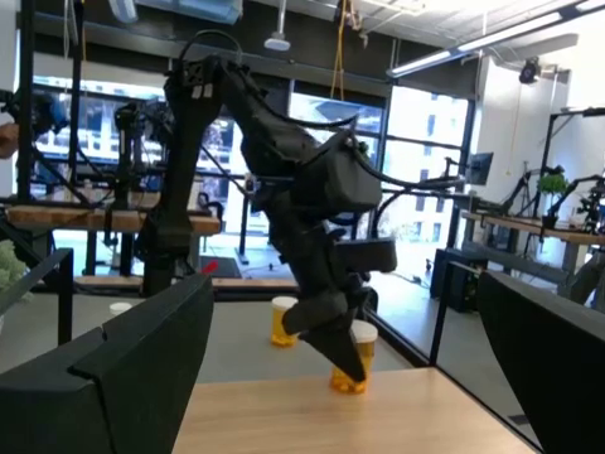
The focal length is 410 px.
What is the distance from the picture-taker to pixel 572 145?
346.2cm

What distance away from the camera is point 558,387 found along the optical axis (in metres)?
0.077

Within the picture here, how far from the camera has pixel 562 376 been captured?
7.7 centimetres

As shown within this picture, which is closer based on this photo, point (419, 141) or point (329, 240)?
point (329, 240)

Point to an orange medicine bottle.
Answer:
(364, 353)

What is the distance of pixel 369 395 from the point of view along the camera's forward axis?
1.529ft

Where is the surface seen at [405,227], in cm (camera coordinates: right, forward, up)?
(110.2, 434.9, -0.6)

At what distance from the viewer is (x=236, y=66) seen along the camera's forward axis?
20.24 inches

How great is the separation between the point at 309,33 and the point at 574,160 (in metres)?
2.845

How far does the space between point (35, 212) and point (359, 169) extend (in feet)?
4.680

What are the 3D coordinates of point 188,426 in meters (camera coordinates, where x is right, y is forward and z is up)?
(-0.105, 0.379, -0.184)

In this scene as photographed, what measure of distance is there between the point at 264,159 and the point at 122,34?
4.163m

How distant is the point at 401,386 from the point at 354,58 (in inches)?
172.67

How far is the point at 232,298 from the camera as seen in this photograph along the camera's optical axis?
2.491 ft

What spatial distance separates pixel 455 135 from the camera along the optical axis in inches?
178.32

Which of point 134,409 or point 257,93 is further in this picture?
point 257,93

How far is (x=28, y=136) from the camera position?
1519mm

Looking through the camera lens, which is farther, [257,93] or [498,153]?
[498,153]
